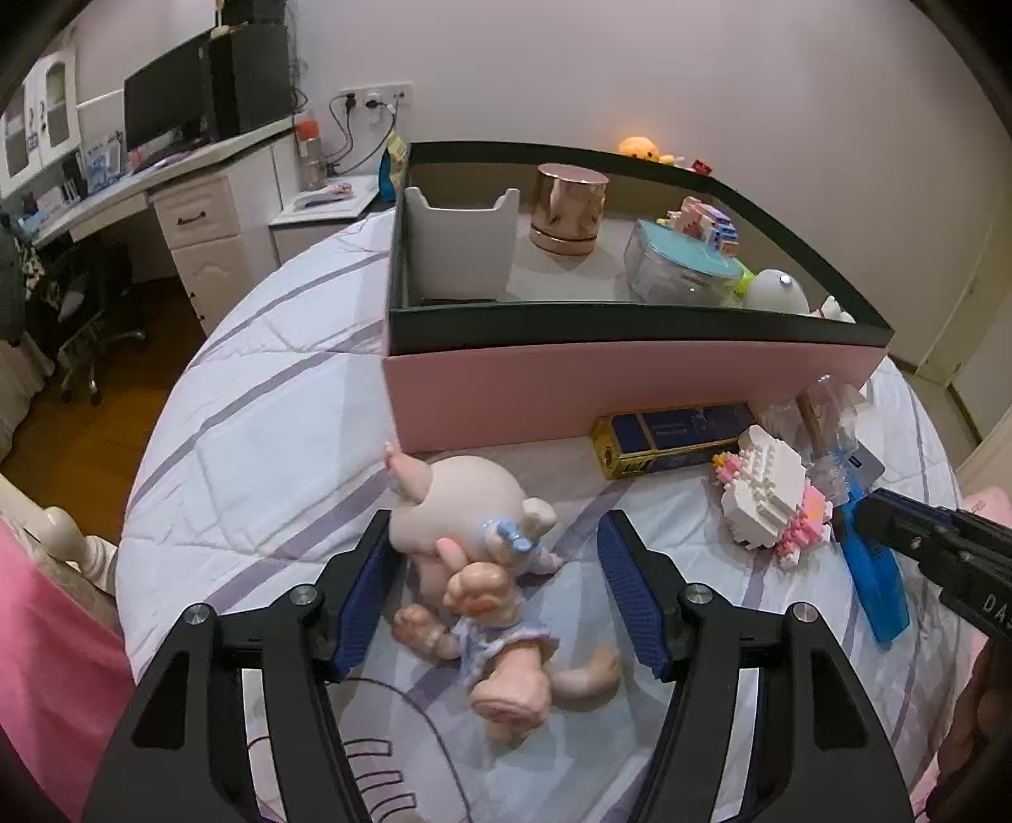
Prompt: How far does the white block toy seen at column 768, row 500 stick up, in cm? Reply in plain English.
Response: It's 2cm tall.

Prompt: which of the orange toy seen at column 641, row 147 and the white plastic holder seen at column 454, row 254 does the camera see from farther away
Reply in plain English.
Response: It would be the orange toy.

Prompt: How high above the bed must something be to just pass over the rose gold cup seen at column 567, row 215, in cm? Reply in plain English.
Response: It reaches 5cm.

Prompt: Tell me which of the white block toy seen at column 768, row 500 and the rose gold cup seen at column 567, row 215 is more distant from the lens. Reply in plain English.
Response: the rose gold cup

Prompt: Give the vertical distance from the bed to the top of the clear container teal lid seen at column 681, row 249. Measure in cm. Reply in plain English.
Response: Its top is 4cm up.

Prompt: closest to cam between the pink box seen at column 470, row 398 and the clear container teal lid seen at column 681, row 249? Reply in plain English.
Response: The pink box is nearer the lens.

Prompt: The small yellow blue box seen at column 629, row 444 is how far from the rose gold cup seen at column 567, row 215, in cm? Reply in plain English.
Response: I get 16cm.

